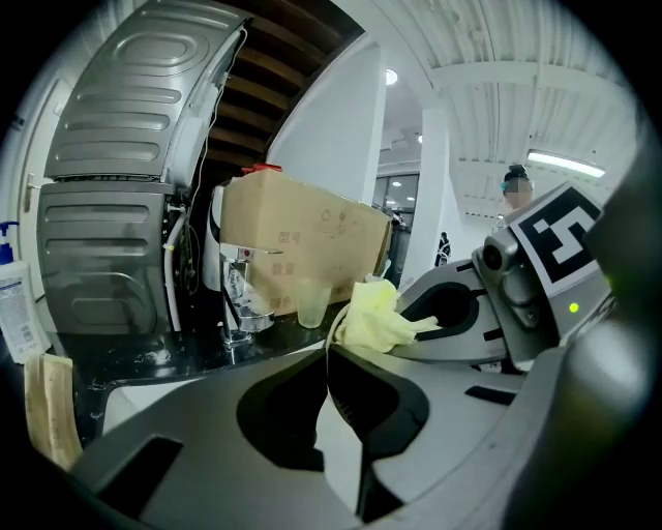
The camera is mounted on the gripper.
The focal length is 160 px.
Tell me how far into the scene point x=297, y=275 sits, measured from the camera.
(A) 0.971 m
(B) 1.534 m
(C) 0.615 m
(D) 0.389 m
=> D
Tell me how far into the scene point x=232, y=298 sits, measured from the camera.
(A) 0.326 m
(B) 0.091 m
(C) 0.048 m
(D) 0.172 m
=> D
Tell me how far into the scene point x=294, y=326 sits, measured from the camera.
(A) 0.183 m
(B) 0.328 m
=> B
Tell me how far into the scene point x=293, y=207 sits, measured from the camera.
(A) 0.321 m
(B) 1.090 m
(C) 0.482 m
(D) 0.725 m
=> A
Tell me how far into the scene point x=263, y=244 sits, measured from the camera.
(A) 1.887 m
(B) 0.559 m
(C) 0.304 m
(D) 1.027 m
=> C
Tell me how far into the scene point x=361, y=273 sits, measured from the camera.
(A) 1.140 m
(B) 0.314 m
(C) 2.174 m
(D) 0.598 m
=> D
